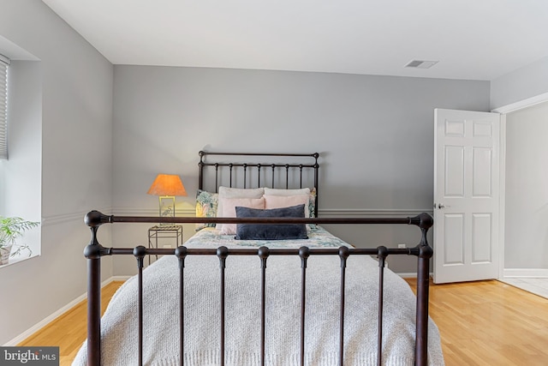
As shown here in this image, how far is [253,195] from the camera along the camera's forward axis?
3.23 metres

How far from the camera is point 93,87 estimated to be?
3201 mm

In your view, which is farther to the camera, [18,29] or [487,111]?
[487,111]

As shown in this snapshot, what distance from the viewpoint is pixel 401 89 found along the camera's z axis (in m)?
3.84

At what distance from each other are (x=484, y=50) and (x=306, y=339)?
325 centimetres

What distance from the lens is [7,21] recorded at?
208cm

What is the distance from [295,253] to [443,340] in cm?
166

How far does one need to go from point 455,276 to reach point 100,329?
368 cm

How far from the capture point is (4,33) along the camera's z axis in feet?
6.77

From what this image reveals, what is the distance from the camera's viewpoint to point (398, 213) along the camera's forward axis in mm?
3861

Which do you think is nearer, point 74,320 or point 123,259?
point 74,320

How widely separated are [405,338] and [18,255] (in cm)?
265

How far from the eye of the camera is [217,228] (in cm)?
307

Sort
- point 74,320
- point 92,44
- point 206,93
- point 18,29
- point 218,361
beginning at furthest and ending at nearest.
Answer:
point 206,93 > point 92,44 > point 74,320 > point 18,29 > point 218,361

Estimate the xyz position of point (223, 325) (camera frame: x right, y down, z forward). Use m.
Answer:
(-0.21, 0.58, 1.31)

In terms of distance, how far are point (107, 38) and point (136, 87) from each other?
2.30ft

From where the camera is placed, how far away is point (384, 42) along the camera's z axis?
9.73ft

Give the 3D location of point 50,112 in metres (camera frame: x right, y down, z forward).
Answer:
(-1.79, -0.56, 2.55)

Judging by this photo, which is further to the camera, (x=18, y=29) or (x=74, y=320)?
(x=74, y=320)

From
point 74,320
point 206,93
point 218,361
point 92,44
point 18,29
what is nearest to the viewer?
point 218,361

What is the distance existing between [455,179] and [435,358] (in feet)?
9.32

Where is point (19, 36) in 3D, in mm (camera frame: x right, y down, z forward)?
(-1747, -1004, 2191)

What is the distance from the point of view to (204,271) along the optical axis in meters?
1.51
